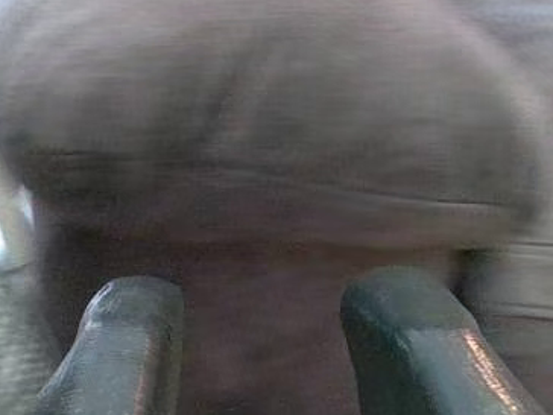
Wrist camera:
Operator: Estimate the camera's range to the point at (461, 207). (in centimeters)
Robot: Around 27cm.
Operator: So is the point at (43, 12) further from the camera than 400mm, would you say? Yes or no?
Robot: No.
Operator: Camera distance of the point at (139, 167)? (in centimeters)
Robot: Around 21cm.
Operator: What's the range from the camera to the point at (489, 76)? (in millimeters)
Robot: Around 265mm.
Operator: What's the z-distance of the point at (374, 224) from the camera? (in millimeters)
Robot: Around 255mm.
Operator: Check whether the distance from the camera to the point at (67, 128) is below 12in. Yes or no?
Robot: Yes.
